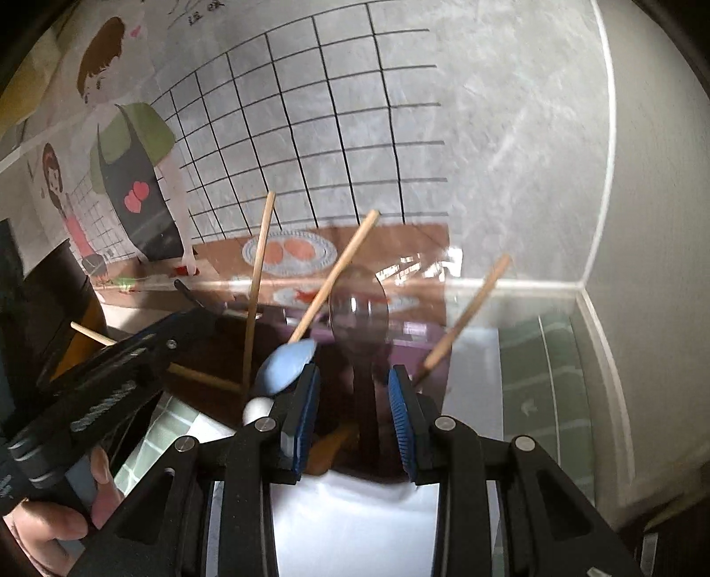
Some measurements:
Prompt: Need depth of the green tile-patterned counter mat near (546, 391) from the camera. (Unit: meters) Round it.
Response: 0.18m

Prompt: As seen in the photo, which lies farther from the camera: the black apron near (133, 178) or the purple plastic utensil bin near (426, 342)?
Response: the black apron

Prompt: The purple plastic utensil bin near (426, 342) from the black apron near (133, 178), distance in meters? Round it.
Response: 0.40m

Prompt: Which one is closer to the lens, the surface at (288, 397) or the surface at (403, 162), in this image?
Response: the surface at (288, 397)

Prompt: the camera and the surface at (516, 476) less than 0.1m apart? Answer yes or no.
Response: yes

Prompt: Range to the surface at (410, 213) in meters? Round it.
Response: 0.22m

